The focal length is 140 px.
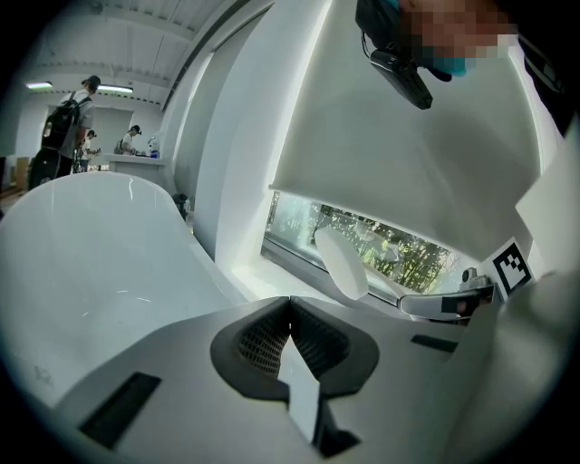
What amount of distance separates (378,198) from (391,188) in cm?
4.0

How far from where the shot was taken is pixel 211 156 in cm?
36.4

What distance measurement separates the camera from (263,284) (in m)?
0.443

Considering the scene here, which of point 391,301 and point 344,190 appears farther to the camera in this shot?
point 391,301

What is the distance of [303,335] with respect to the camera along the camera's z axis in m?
0.084

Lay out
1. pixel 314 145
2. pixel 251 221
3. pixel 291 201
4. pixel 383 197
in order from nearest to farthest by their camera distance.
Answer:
pixel 383 197, pixel 314 145, pixel 251 221, pixel 291 201

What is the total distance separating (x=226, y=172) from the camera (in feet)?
1.049

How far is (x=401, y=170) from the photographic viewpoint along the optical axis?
250 millimetres

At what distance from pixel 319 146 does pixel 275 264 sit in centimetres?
47.1

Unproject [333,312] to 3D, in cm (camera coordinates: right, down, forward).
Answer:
(2.7, 5.1, 7.7)

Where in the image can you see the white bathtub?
(100, 244)

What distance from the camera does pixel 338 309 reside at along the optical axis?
0.080 meters

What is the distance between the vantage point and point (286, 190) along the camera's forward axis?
41.1cm

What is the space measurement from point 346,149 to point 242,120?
28.8 centimetres

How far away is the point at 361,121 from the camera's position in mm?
282

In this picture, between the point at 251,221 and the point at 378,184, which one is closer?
the point at 378,184

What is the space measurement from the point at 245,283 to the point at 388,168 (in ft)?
1.701

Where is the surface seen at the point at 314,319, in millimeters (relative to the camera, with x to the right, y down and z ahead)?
(14, 54, 75)

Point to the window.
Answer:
(408, 258)

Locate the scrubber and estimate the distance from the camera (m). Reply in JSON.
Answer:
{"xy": [342, 262], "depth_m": 0.187}
